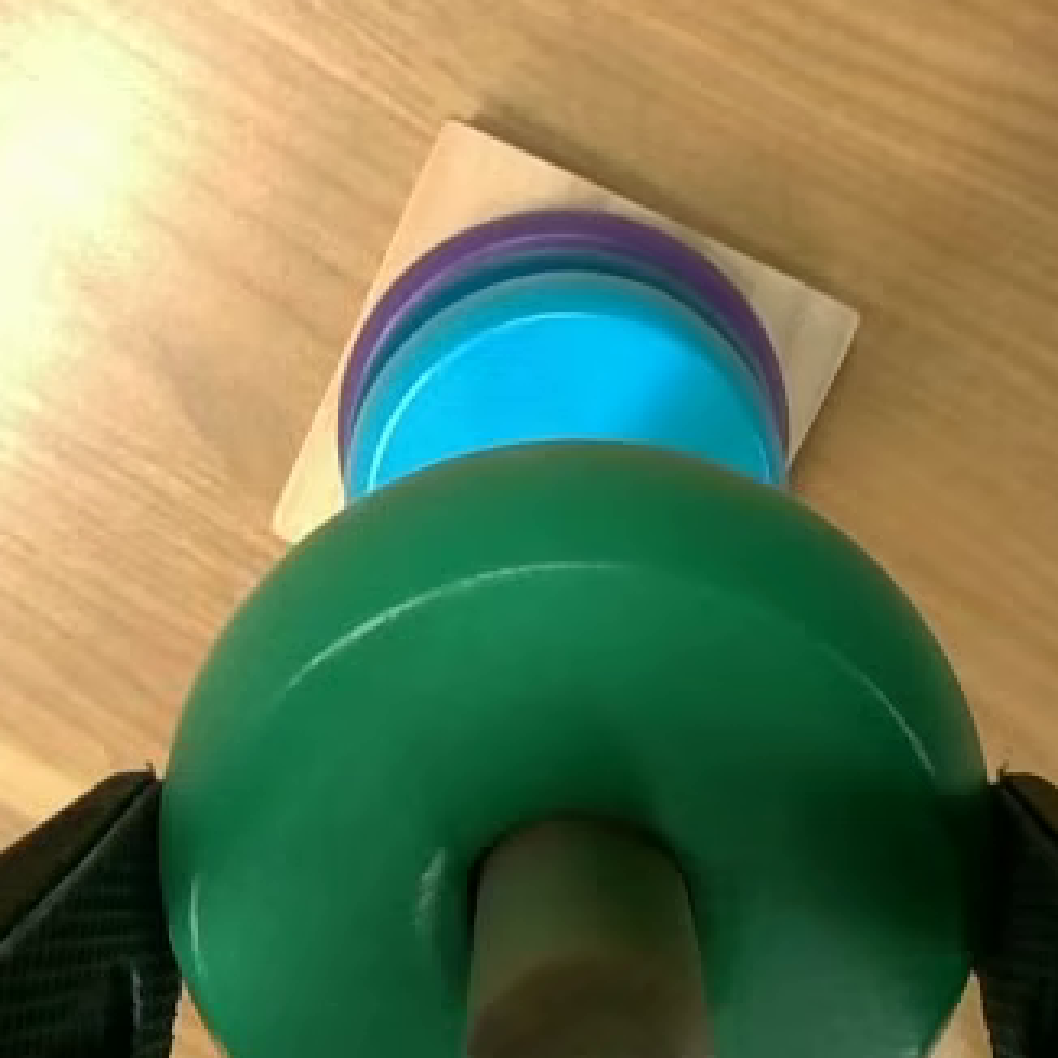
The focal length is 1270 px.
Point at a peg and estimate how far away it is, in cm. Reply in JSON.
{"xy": [589, 1001], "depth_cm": 6.7}
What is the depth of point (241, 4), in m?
0.234
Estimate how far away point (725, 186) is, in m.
0.242
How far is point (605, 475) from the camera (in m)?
0.085
